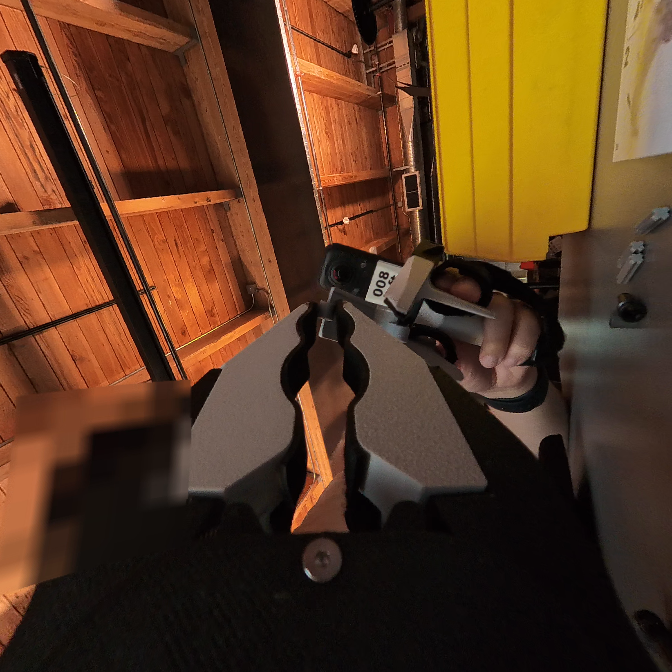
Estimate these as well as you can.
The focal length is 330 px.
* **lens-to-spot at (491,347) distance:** 0.23 meters.
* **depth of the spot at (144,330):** 2.28 meters.
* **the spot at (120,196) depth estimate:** 2.49 meters.
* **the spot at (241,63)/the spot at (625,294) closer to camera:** The spot at (625,294).
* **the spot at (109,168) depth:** 2.42 meters.
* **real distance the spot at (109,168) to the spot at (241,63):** 1.37 meters.
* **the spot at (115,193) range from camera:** 2.47 meters.
